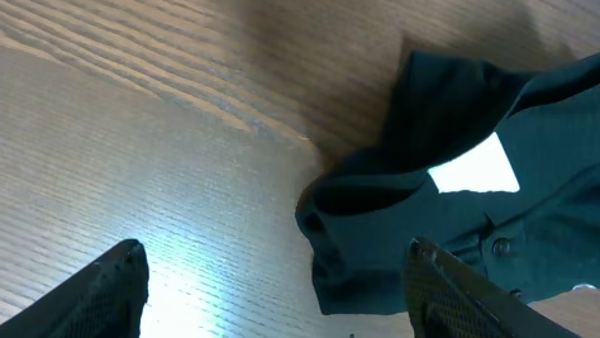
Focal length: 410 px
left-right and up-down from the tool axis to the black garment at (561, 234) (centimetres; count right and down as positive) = [17.9, 10.8]
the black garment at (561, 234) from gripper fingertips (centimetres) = 24.4
